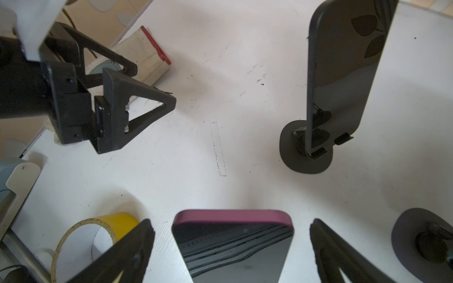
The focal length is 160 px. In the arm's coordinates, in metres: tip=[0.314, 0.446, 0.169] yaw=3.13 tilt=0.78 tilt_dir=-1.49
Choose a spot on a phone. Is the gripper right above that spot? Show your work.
Phone: pixel (233, 245)
Going straight down, the gripper lands at: (230, 229)
Gap right in the image ≈ 0.002 m
Gap up in the image ≈ -0.007 m
Image right, in the arm's axes = (cos(yaw), sin(yaw)) = (cos(3.13), sin(3.13)) = (-1.000, 0.012)
Image up, in the arm's axes = (-sin(yaw), cos(yaw)) = (-0.012, -1.000)
Move = gap right × image right + gap up × image up = 0.002 × (-1.000, 0.012) + (-0.007) × (-0.012, -1.000) = (-0.002, 0.007) m
Goal = tip + move = (0.314, 0.446) + (-0.002, 0.007) = (0.312, 0.453) m
Distance to move = √((-0.002)² + 0.007²) = 0.007 m
Lined up (within 0.02 m)? 0.007 < 0.02, so yes
